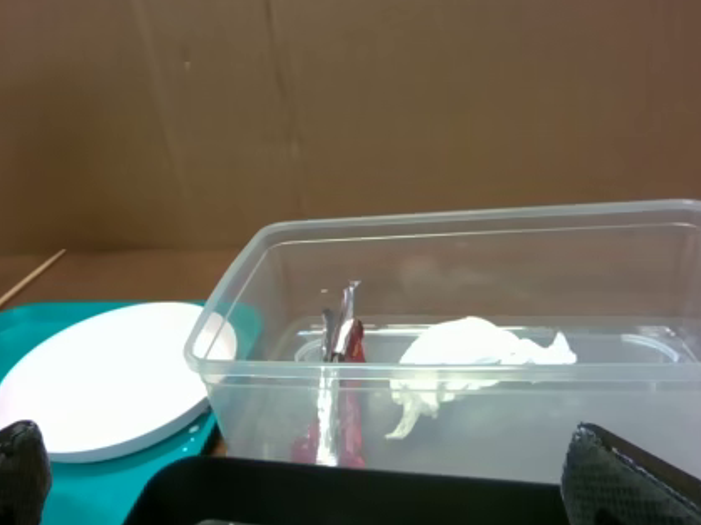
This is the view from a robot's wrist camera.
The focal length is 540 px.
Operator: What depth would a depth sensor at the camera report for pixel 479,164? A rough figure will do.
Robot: Approximately 589 millimeters.
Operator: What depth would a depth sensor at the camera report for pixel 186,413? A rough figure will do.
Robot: Approximately 361 millimeters.
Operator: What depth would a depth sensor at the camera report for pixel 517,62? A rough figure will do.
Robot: Approximately 538 millimeters.
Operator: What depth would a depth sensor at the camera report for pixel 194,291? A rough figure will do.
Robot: Approximately 573 millimeters.
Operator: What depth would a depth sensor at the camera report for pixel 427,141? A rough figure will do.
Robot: Approximately 584 millimeters.
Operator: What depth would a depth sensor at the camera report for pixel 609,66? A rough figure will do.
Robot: Approximately 529 millimeters.
